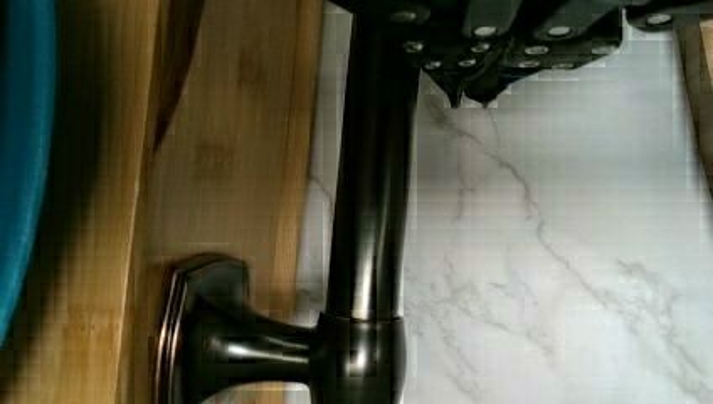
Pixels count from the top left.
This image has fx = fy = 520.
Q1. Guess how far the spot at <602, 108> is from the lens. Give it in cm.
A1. 21.4 cm

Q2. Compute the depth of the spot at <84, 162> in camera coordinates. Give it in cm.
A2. 11.4 cm

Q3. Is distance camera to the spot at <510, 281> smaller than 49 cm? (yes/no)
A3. yes

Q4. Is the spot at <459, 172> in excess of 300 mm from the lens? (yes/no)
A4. no

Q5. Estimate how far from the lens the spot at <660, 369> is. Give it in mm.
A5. 206 mm

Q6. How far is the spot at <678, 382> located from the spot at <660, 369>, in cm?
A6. 0.8 cm

